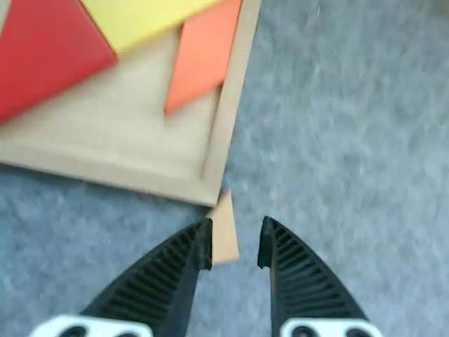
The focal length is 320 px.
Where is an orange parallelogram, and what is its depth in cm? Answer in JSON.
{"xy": [204, 57], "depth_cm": 16.1}
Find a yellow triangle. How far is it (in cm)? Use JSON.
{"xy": [141, 17], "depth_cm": 15.5}
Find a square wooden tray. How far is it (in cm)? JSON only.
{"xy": [120, 172], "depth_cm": 15.3}
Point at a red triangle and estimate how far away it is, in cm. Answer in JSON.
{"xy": [42, 49], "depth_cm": 14.5}
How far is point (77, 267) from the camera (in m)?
0.15
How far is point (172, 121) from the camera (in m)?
0.16
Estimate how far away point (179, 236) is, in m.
0.11
